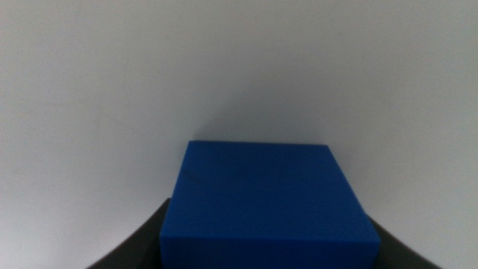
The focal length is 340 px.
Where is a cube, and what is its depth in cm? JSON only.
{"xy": [266, 213], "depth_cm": 9.6}
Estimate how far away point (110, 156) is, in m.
0.156
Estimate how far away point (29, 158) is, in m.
0.157
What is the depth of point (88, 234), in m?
0.176
